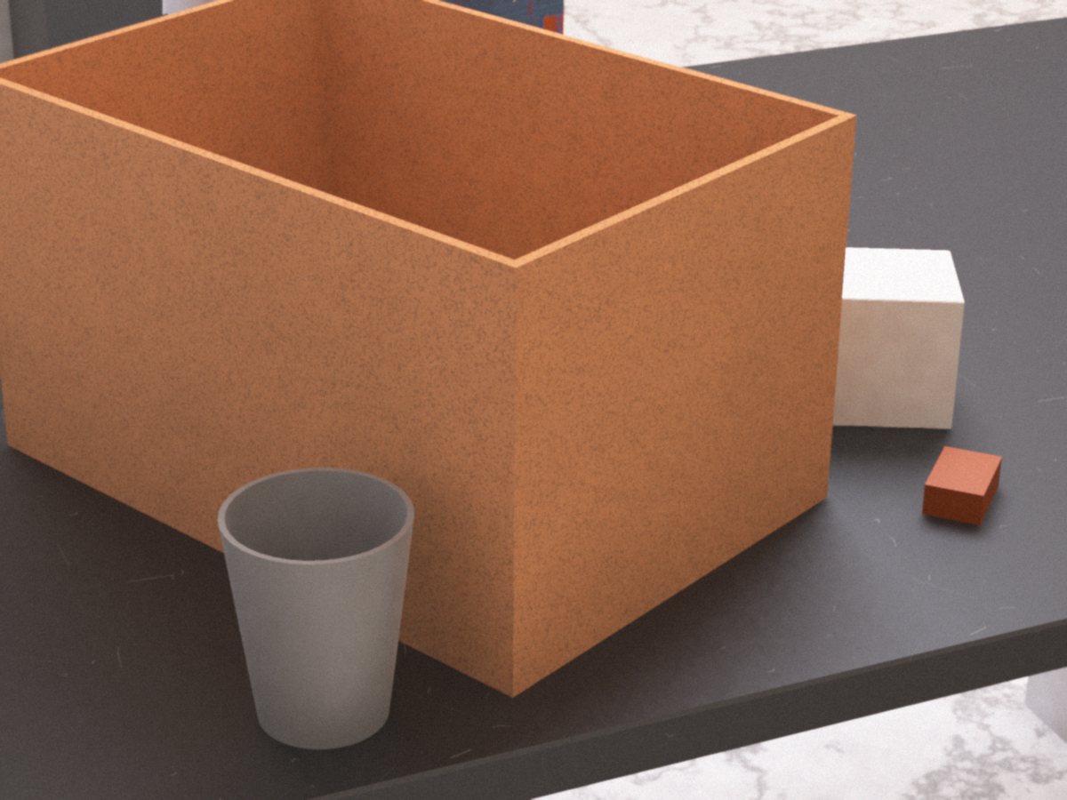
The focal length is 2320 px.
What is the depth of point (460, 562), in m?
1.083
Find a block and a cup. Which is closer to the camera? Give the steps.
Block: pixel (961, 485), depth ≈ 124.2 cm
Cup: pixel (318, 608), depth ≈ 100.6 cm
Compare the depths: 100.6 < 124.2
Answer: cup
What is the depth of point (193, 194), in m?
1.122
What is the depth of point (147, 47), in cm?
129.2
